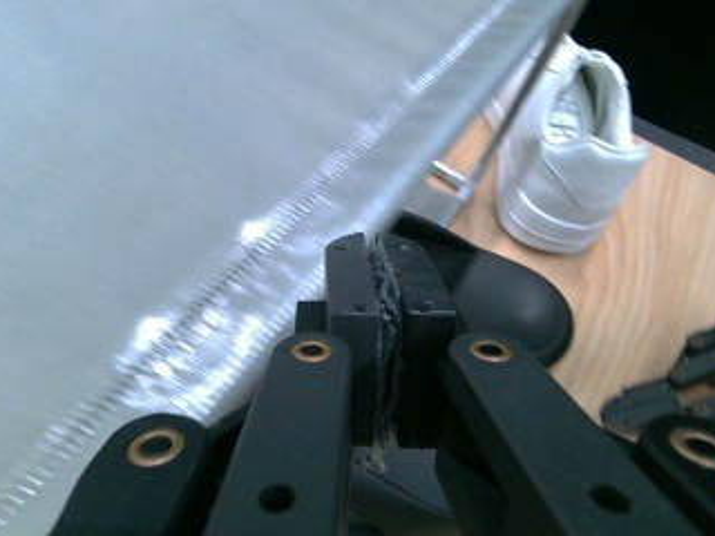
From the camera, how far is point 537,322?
316mm

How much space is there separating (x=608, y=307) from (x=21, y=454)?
39.4 centimetres

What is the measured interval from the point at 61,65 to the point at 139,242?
79mm

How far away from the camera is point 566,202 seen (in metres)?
0.36

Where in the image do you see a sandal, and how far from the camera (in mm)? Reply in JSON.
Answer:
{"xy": [506, 307], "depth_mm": 323}

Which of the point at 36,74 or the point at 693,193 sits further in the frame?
the point at 693,193

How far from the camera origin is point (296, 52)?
0.18 m

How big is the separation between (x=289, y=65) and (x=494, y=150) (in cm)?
25.3

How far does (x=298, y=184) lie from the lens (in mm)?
153

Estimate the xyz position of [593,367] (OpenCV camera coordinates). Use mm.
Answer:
(168, 72, 360)

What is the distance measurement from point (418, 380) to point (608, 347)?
340mm

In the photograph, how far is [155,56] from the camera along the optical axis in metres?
0.17

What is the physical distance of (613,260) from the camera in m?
0.42

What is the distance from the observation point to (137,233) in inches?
5.35

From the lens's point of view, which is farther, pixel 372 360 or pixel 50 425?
pixel 50 425

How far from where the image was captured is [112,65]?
0.16 meters

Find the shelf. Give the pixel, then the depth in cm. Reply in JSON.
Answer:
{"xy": [72, 190], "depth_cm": 13.9}

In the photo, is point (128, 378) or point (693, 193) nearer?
point (128, 378)

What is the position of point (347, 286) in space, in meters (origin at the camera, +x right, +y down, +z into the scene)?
(-0.002, 0.003, 0.087)
